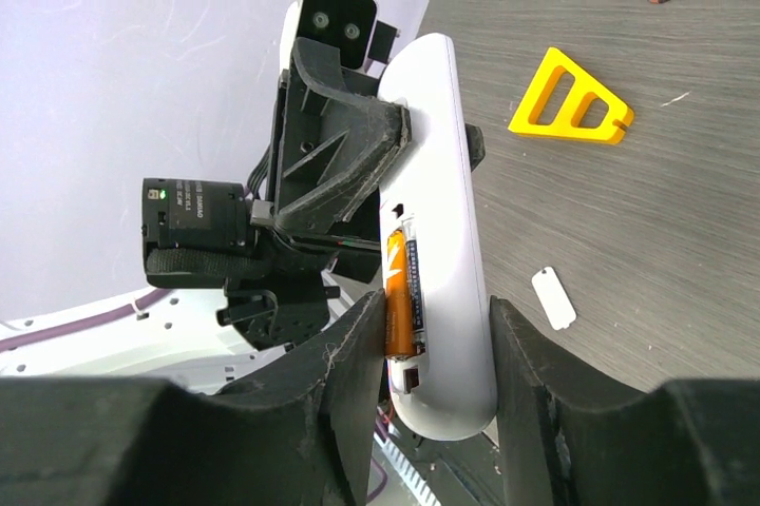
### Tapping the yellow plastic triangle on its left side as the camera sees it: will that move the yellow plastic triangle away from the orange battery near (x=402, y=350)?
yes

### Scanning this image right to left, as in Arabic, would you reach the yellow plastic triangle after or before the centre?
before

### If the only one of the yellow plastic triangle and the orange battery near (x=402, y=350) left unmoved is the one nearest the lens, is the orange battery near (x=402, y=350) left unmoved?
yes

